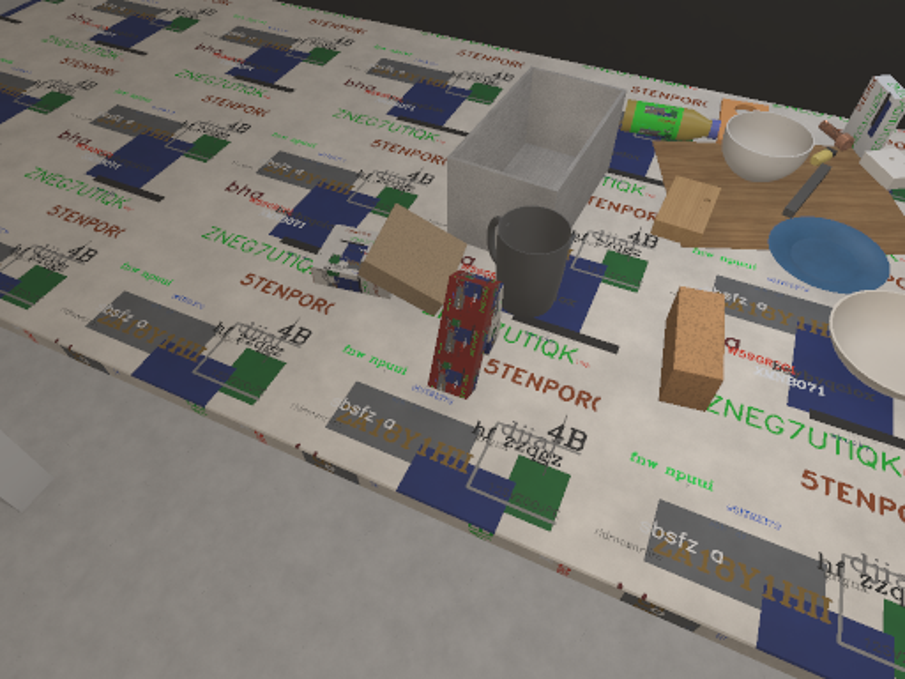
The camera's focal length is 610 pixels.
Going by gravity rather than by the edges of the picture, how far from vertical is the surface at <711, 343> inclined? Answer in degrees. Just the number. 90
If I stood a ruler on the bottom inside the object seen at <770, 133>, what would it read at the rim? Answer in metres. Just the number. 0.060
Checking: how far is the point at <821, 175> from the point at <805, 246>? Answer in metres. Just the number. 0.169
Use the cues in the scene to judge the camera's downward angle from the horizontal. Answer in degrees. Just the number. 51
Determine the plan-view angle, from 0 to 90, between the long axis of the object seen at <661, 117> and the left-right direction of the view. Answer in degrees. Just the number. 18
